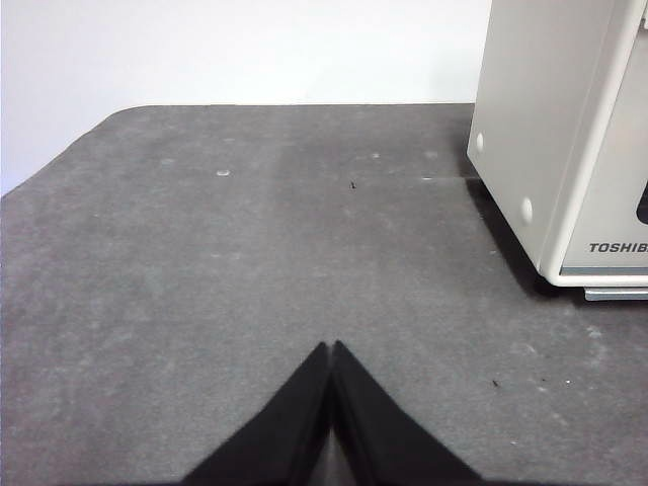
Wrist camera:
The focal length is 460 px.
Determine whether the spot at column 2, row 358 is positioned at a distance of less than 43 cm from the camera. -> Yes
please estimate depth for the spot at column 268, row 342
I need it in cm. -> About 29 cm
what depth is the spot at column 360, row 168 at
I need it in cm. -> About 50 cm
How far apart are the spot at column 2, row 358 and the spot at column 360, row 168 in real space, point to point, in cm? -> About 36 cm
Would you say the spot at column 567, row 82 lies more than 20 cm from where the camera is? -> Yes
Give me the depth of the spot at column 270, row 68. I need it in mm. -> About 675 mm
